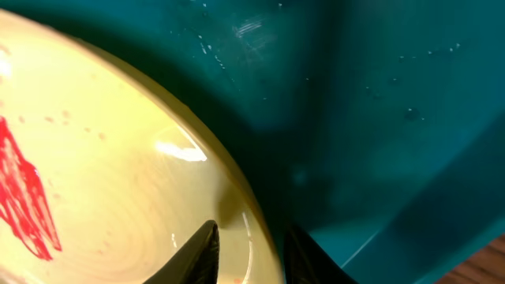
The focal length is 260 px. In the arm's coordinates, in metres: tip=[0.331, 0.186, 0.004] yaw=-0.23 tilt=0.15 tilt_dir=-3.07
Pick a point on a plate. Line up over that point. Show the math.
Plate: at (103, 181)
Where the gripper would land: (249, 234)
Error right in the image: about -0.055 m
Error up in the image: about 0.018 m
Image right, in the arm's axes = (cos(yaw), sin(yaw)) = (cos(-0.23), sin(-0.23)) = (0.974, -0.228)
Image up, in the arm's axes = (-sin(yaw), cos(yaw)) = (0.228, 0.974)
Move = error right * image right + error up * image up = -0.055 * (0.974, -0.228) + 0.018 * (0.228, 0.974) = (-0.049, 0.030) m
Target = tip + move = (0.331, 0.186) + (-0.049, 0.030) = (0.282, 0.216) m
Length of the move = sqrt((-0.049)^2 + 0.030^2) = 0.057 m
Lined up before the move (within 0.02 m)? 0.057 >= 0.02, so no
